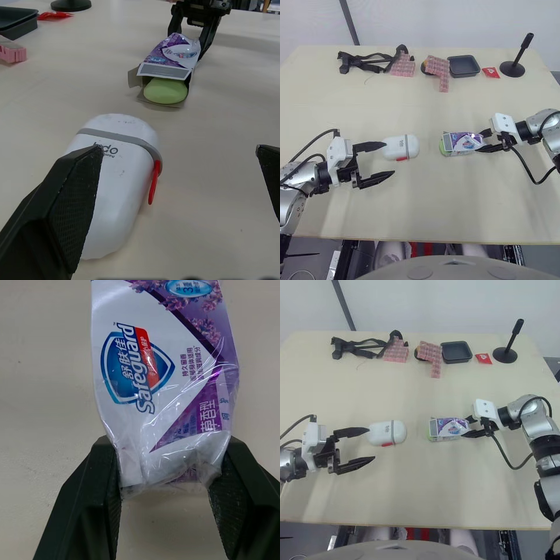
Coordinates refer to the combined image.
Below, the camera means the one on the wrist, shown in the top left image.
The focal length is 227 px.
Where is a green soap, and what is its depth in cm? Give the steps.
Pixel: (165, 92)
Opposite edges: (143, 88), (187, 94)
Apparent size = √((187 - 143)² + (94 - 88)²) = 44 px
Real size ≈ 5.3 cm
Depth = focal length × real size / apparent size = 227 × 5.3 / 44 = 27.3 cm
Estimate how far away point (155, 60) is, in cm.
28.5
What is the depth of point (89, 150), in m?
0.090
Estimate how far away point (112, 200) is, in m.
0.138
